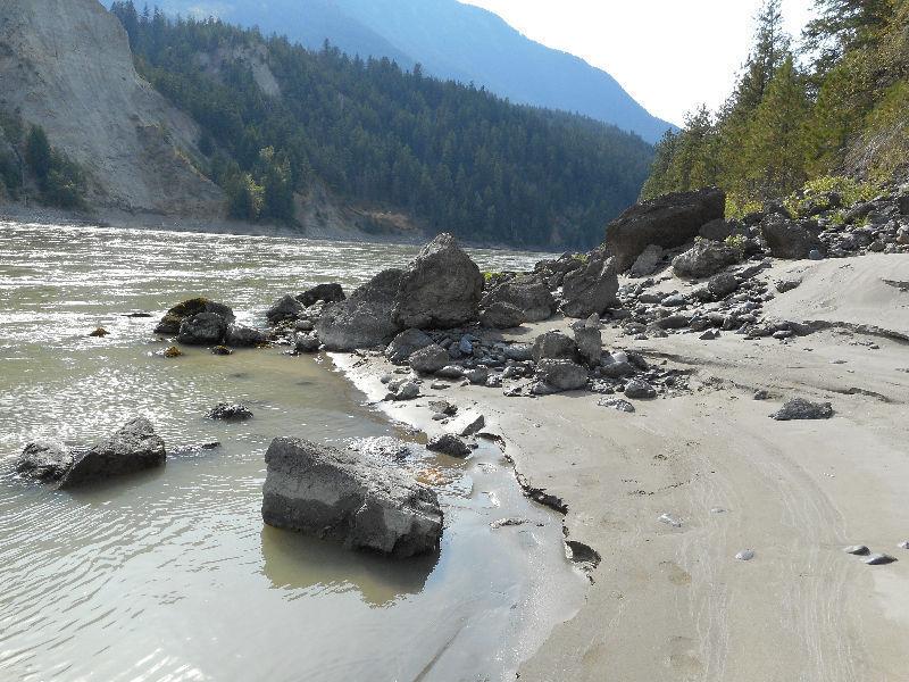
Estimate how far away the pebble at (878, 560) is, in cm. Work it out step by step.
Endpoints: (864, 560), (896, 558)
Actual size ≈ 20.9 cm
Size in the image = √((896 − 864)² + (560 − 558)²) = 32 px
Focal length ≈ 670 px
Distance = focal length × actual size / size in the image = 670 × 20.9 / 32 = 437.6 cm
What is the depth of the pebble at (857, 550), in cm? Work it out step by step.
Endpoints: (844, 550), (870, 550)
Actual size ≈ 16.9 cm
Size in the image = 870 − 844 = 26 px
Distance = focal length × actual size / size in the image = 670 × 16.9 / 26 = 435.5 cm
